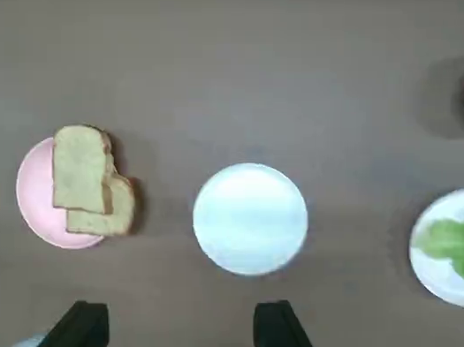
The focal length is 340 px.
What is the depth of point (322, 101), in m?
0.540
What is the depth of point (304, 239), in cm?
57.0
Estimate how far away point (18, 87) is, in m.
0.616
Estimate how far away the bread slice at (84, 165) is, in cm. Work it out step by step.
Real size ≈ 13.9 cm
Opposite edges: (84, 125), (84, 209)
Apparent size = 209 − 125 = 84 px
Distance from the camera = focal length × real size / apparent size = 340 × 13.9 / 84 = 56.3 cm
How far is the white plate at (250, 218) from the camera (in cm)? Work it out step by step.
Real size ≈ 18.5 cm
Opposite edges: (193, 219), (307, 219)
Apparent size = 307 − 193 = 114 px
Distance from the camera = focal length × real size / apparent size = 340 × 18.5 / 114 = 55.2 cm
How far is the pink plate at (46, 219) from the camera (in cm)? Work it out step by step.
Real size ≈ 18.5 cm
Opposite edges: (26, 155), (74, 248)
Apparent size = √((74 − 26)² + (248 − 155)²) = 105 px
Distance from the camera = focal length × real size / apparent size = 340 × 18.5 / 105 = 59.9 cm
